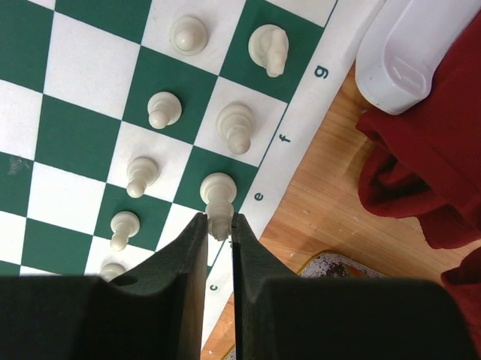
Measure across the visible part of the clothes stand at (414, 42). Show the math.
Physical span ≈ 3.4 cm
Edge pixels: (374, 18), (441, 59)
Span in the image = √((441 − 374)² + (59 − 18)²) = 79 px
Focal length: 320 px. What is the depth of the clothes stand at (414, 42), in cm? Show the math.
Distance from the camera = focal length × physical span / span in the image = 320 × 3.4 / 79 = 13.8 cm
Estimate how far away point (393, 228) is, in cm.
20.2
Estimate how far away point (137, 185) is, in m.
0.155
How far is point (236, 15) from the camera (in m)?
0.140
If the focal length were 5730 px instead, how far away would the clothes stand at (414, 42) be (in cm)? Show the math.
Distance from the camera = focal length × physical span / span in the image = 5730 × 3.4 / 79 = 246.6 cm
